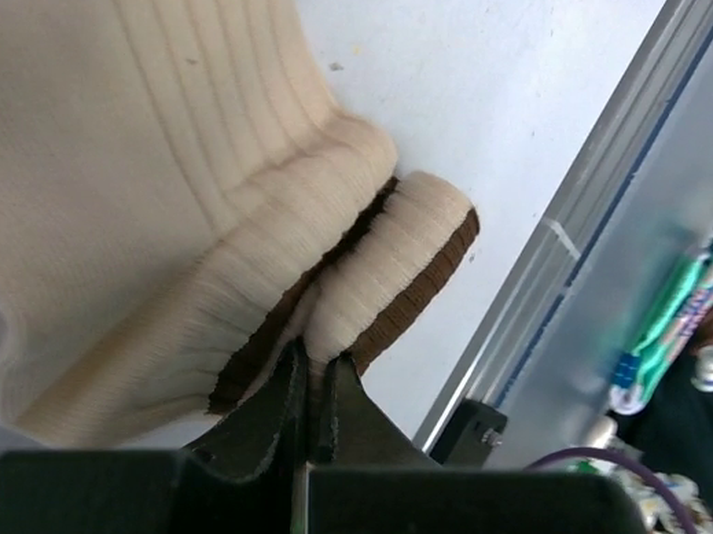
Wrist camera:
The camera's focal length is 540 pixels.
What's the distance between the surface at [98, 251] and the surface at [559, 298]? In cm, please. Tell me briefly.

29.3 cm

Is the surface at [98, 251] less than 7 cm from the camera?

No.

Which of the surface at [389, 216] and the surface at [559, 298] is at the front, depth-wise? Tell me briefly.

The surface at [389, 216] is closer.

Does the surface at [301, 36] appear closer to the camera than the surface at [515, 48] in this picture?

Yes.

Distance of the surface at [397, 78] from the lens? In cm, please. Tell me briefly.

14.8 cm, roughly.

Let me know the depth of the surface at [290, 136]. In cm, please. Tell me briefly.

12.1 cm from the camera.

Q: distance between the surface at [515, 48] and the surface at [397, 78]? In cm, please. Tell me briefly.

Roughly 6.2 cm in a straight line.

